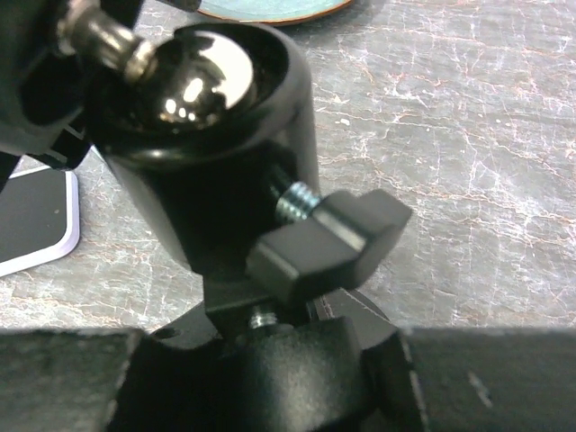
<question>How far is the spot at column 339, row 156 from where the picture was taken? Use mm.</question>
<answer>I'd estimate 257 mm.</answer>
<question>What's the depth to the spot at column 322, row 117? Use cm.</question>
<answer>I'd estimate 27.8 cm.</answer>
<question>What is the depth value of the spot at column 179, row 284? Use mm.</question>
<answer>Approximately 214 mm.</answer>
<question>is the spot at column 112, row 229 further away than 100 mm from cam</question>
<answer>yep</answer>
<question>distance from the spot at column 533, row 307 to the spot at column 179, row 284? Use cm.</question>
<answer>It comes to 20.5 cm.</answer>
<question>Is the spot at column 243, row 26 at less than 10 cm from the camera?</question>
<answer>yep</answer>
